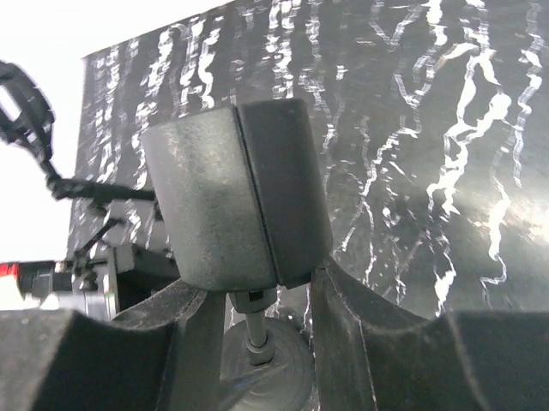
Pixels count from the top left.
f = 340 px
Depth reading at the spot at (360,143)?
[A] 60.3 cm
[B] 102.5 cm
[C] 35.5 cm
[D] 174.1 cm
C

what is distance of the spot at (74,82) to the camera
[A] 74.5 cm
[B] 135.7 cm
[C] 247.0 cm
A

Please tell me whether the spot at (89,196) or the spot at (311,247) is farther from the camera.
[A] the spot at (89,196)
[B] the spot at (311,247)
A

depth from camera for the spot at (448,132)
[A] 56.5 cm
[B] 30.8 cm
B

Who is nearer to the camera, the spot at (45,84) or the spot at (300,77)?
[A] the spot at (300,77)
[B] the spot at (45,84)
A

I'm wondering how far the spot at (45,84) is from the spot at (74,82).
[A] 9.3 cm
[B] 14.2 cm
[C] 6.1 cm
C

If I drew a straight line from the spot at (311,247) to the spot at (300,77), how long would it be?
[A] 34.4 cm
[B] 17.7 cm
A

